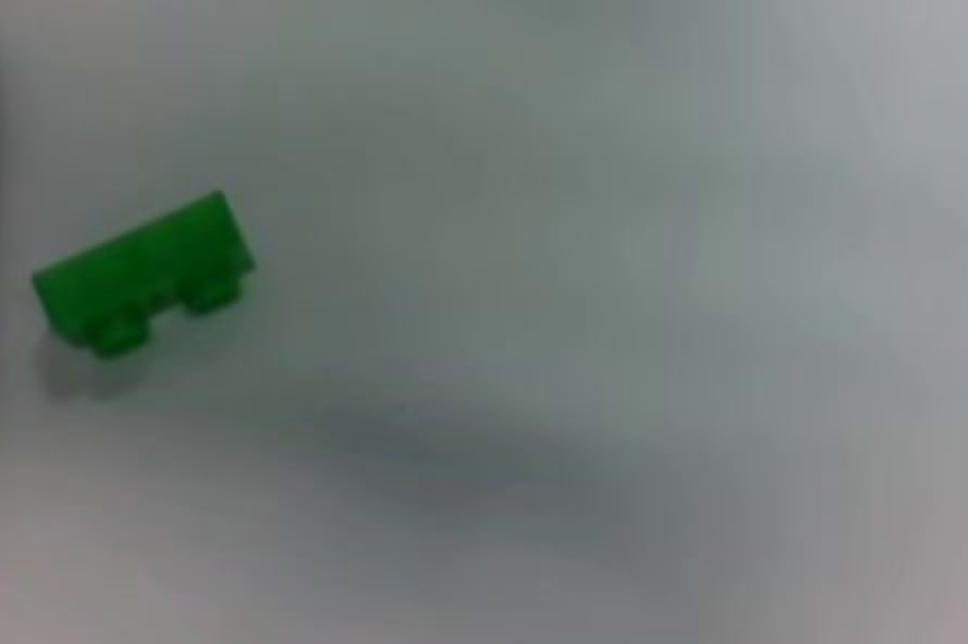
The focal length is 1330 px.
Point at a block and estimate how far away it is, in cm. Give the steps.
Pixel: (145, 274)
Opposite edges: (50, 326), (244, 239)
Size in pixels = sqrt((244 - 50)^2 + (326 - 239)^2) = 213 px
Real size ≈ 3.1 cm
Distance = focal length * real size / size in pixels = 1330 * 3.1 / 213 = 19.4 cm
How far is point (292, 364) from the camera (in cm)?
21.1
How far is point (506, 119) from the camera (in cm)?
22.1
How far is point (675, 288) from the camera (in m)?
0.211
